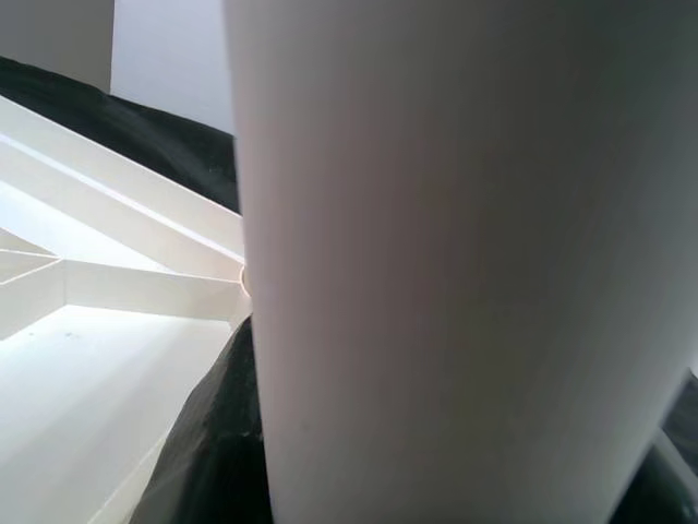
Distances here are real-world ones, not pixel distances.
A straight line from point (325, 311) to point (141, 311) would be 266 mm long.
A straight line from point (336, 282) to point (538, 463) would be 39 mm long.
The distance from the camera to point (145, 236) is 346 mm.
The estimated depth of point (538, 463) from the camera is 62 mm.
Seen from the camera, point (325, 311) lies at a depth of 59 mm.
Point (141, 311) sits 287 mm from the camera.
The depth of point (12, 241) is 290 mm.
